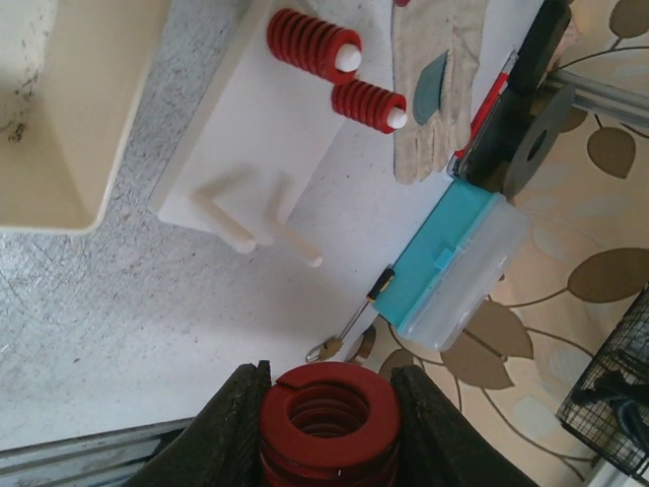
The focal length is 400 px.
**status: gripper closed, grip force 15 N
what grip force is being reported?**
The reported grip force is 15 N.

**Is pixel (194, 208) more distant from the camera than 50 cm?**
No.

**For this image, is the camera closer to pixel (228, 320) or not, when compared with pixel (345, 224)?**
Yes.

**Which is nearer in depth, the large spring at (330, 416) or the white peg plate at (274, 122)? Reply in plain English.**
Pretty sure it's the large spring.

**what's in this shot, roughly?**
A gripper holds a red coiled part over a scuffed light work surface with a white pegged board, a cream bin, a work glove, a teal case and some tools.

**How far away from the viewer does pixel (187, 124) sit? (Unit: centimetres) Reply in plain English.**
It's roughly 25.1 cm from the lens.

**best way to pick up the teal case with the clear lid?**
Grip it gently across the solid teal body with the lid kept shut, so it doesn't pop open.

